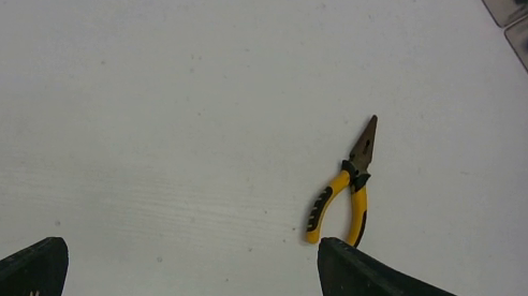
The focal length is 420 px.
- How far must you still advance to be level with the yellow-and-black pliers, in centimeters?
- 21 centimetres.
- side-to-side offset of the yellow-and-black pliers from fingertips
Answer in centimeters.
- Right 15 centimetres.
